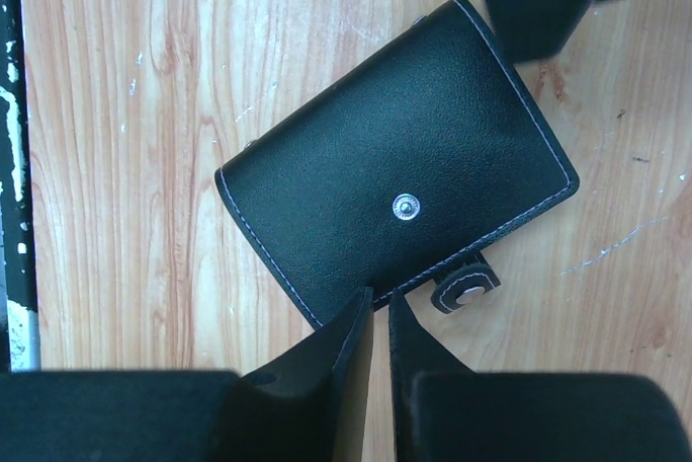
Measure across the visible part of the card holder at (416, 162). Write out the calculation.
Real span ≈ 10.2 cm
Edges: (279, 282), (532, 99)
Apparent span = √((532 - 279)² + (282 - 99)²) = 312 px
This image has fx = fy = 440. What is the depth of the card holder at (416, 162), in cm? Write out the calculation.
Distance from the camera = focal length × real span / apparent span = 440 × 10.2 / 312 = 14.4 cm
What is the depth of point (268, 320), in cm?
18.1
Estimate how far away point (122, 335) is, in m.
0.19
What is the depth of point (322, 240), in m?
0.15
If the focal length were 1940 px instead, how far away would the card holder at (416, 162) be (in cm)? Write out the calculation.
Distance from the camera = focal length × real span / apparent span = 1940 × 10.2 / 312 = 63.4 cm
